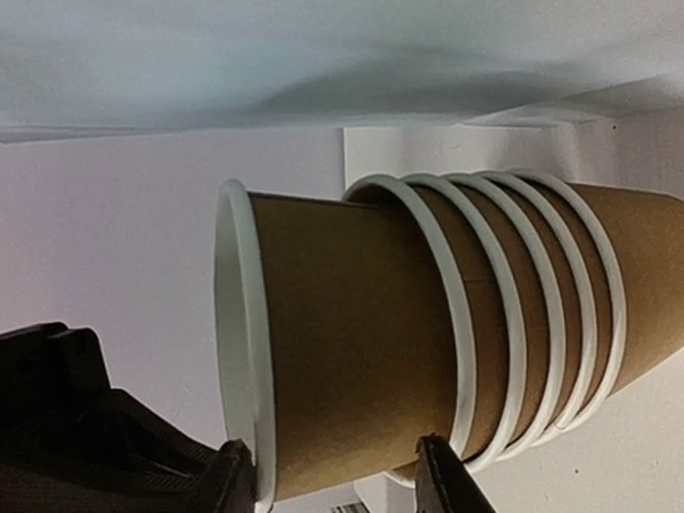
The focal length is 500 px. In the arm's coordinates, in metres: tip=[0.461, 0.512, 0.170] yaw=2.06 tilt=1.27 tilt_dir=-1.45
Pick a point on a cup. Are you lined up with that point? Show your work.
Cup: pixel (335, 339)
Going straight down, the gripper lands at: (375, 456)
Gap right in the image ≈ -0.003 m
Gap up in the image ≈ 0.026 m
Image right, in the arm's axes = (cos(yaw), sin(yaw)) = (cos(2.06), sin(2.06)) = (-0.470, 0.883)
Image up, in the arm's axes = (-sin(yaw), cos(yaw)) = (-0.883, -0.470)
Move = gap right × image right + gap up × image up = -0.003 × (-0.470, 0.883) + 0.026 × (-0.883, -0.470) = (-0.022, -0.015) m
Goal = tip + move = (0.461, 0.512) + (-0.022, -0.015) = (0.439, 0.497) m
Length of the move = √((-0.022)² + (-0.015)²) = 0.027 m
Lined up (within 0.02 m)? 0.027 ≥ 0.02, so no
